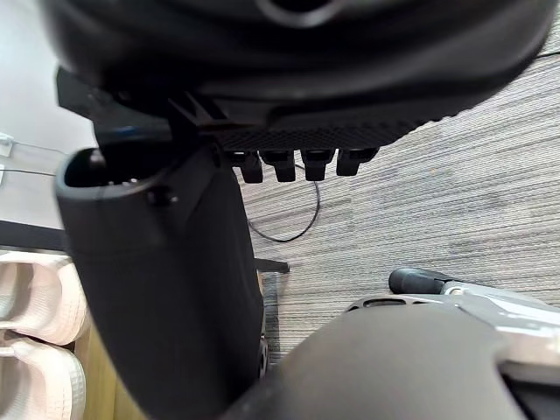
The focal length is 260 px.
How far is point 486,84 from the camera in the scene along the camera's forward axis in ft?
0.156

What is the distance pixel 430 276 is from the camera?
510 mm

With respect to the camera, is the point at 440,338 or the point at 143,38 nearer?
the point at 143,38

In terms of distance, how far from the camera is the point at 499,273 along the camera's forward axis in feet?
1.535

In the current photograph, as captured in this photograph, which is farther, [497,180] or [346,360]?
[497,180]

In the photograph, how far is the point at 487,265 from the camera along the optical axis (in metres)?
0.479

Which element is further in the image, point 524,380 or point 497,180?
point 497,180

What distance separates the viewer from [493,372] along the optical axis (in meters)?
0.062

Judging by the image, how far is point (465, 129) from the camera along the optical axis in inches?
21.44

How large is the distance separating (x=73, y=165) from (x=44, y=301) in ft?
1.033

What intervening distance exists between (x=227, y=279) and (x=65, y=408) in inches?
11.92

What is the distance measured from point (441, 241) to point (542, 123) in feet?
0.922

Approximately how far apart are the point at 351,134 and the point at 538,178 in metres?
0.601

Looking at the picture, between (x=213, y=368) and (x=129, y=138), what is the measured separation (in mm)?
50

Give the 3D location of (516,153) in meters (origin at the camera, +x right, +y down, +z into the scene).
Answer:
(0.439, -0.113, 0.491)

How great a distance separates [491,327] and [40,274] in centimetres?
38.0

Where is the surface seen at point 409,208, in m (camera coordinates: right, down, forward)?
(0.269, -0.010, 0.566)

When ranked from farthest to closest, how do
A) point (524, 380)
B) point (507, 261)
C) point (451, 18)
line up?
point (507, 261) → point (524, 380) → point (451, 18)

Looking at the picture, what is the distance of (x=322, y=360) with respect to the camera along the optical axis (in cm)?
7.8

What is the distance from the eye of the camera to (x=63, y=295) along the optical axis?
0.256 meters

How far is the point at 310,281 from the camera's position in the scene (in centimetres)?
64.7

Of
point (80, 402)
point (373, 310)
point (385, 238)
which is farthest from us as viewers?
point (385, 238)

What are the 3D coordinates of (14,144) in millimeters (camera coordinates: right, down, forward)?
(-976, -249, 940)
